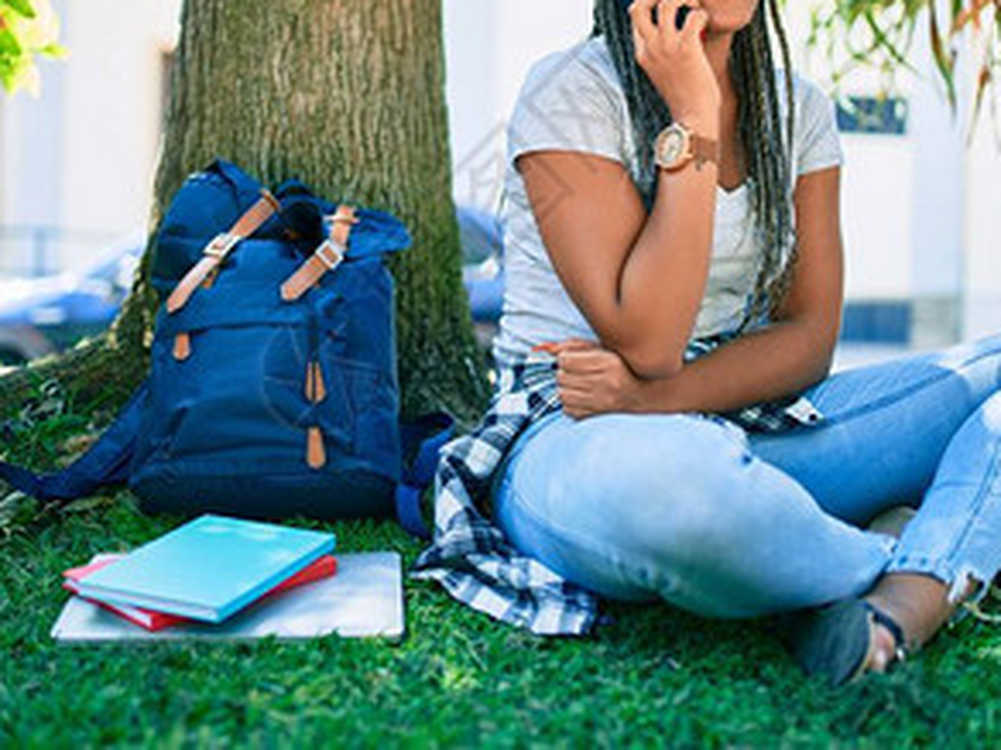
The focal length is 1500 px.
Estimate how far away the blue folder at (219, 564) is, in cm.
208.2
